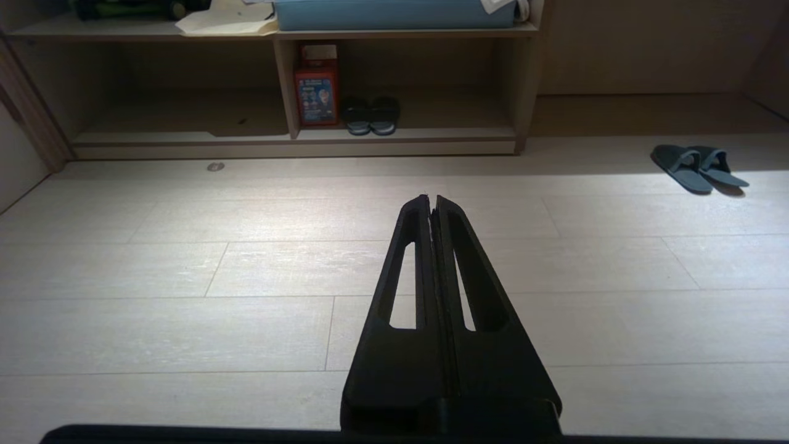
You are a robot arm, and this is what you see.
Compute the real length of the slipper at <678, 159>. Measure in metres. Leave out the unit.
Answer:
0.22
How wide is the slipper at <678, 159> where the fingers would close on it? Measure in metres. Leave out the unit.
Answer:
0.12
How far away from the viewer does the slipper at <678, 159> sit? Measure in metres. Leave out the unit.
Answer:
1.35
